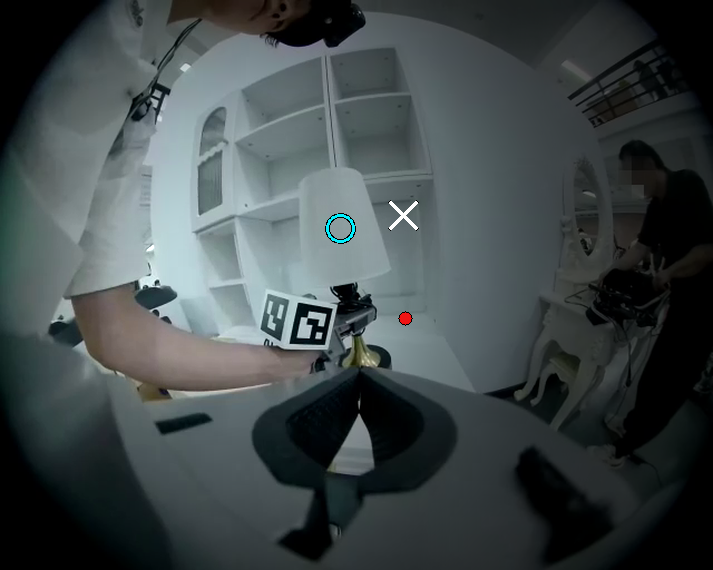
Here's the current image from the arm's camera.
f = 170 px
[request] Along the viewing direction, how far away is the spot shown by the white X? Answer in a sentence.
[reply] The depth at the spot shown by the white X is 69.6 cm.
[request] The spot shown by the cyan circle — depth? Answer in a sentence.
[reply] Seen from the camera, the spot shown by the cyan circle lies at a depth of 23.4 cm.
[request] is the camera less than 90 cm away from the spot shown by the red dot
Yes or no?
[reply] Yes.
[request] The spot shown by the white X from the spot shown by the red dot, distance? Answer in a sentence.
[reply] The estimated distance from the spot shown by the red dot to the spot shown by the white X is 45.4 cm.
